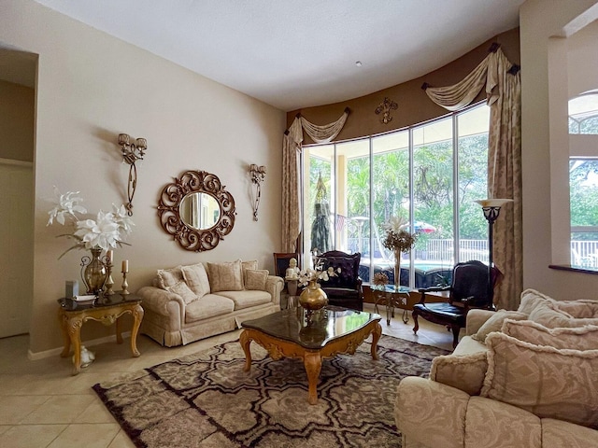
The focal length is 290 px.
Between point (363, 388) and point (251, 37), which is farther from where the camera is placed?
point (251, 37)

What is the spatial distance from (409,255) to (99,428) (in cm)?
450

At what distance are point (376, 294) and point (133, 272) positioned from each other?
3816 millimetres

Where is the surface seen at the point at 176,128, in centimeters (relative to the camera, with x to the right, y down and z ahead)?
(-185, -144, 441)

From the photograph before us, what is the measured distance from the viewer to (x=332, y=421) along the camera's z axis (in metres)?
2.08

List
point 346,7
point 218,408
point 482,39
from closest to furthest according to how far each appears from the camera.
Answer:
point 218,408 < point 346,7 < point 482,39

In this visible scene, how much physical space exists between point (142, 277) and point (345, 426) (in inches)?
127

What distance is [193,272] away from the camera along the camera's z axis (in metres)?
4.16

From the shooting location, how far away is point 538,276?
312 cm

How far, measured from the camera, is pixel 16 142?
12.7 ft

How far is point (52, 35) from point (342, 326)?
449 centimetres

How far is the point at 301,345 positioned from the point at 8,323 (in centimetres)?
408

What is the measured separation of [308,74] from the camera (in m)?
4.66

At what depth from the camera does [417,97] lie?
15.8ft

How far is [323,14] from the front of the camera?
334cm

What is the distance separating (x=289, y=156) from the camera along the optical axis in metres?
5.98

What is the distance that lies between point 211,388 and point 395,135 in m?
4.73

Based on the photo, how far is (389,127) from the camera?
5.15m

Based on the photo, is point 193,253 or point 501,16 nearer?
point 501,16

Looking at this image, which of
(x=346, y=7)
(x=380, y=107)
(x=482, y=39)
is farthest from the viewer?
(x=380, y=107)

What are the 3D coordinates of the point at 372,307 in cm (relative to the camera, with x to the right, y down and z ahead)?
(133, 152, 532)

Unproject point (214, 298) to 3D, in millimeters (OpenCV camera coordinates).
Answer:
(-1151, 1011, 3982)

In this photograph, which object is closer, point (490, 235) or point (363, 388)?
point (363, 388)
